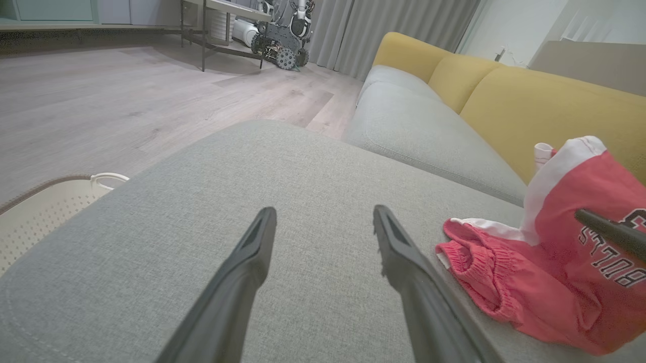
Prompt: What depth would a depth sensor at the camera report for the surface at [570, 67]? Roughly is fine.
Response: 47 in

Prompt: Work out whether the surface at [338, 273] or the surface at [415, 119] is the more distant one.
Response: the surface at [415, 119]

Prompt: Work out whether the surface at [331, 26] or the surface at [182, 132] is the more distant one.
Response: the surface at [331, 26]

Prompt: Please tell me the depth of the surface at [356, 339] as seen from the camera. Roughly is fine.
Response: 8 in

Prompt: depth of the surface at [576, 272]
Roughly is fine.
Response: 9 in

